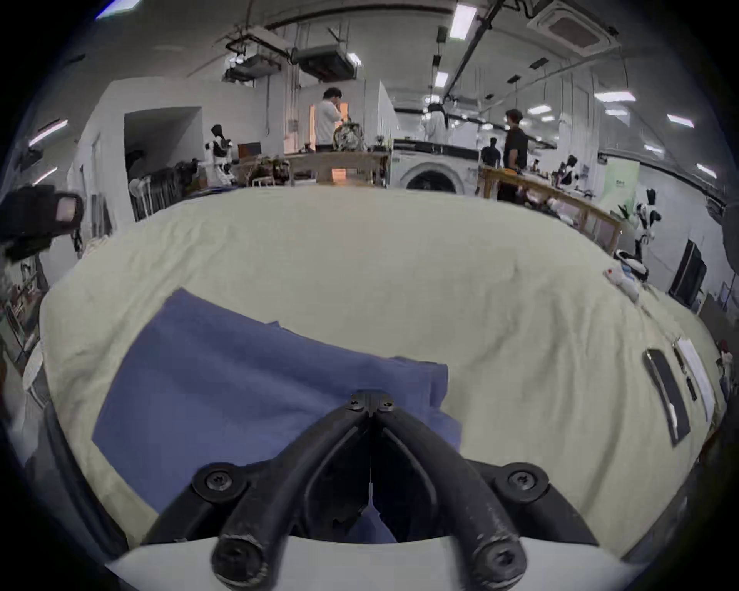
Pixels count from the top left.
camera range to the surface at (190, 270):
10.8 inches.
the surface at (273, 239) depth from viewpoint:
14.3 inches.
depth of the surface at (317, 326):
7.9 inches.
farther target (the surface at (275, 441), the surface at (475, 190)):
The surface at (475, 190).
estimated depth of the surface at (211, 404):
6.3 inches.
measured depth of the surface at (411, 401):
6.3 inches.
